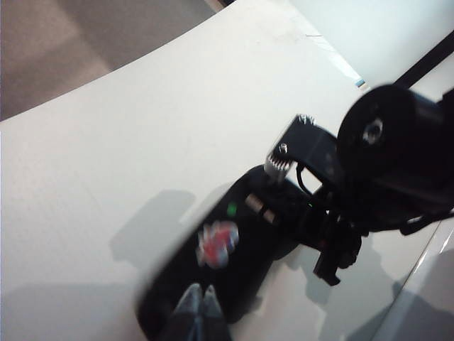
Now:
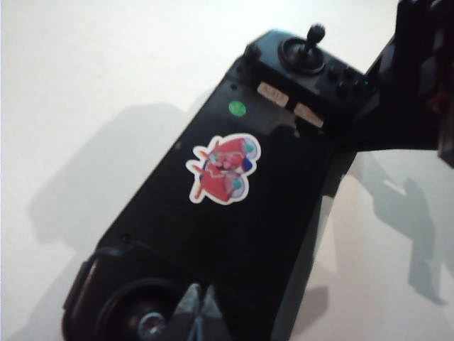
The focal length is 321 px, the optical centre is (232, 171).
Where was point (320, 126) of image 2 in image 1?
[276, 225]
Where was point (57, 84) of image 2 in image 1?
[155, 165]
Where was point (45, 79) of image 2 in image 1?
[151, 161]
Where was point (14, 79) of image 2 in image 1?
[137, 158]
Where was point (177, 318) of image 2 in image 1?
on the gripper
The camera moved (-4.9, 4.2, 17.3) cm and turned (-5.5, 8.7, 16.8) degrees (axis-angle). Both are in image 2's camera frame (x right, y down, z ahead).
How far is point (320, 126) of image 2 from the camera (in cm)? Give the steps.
Match in image 1: (276, 225)
Lens distortion: small
Without the rotation = (276, 225) rotated by (5.5, -8.7, -16.8) degrees = (236, 186)
Parallax in x = 236 − 320 = -84 px
Pixels from centre = 236 − 232 = 4 px
Depth = (focal length × move right − pixels from centre × move ahead) ÷ parallax = (321 × (-4.9) − 4 × 17.3) ÷ (-84) = (-1572.9 − 69.2) ÷ (-84) = -1642.1 ÷ (-84) = 19.5 cm
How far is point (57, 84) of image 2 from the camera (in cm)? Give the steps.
Match in image 1: (155, 165)
Lens distortion: small
Without the rotation = (155, 165) rotated by (5.5, -8.7, -16.8) degrees = (98, 165)
Parallax in y = 165 − 84 = 81 px
Pixels from centre = 165 − 171 = -6 px
Depth = (focal length × move down − pixels from centre × move ahead) ÷ parallax = (321 × 4.2 − (-6) × 17.3) ÷ 81 = (1348.2 − (-103.8)) ÷ 81 = 1452 ÷ 81 = 17.9 cm
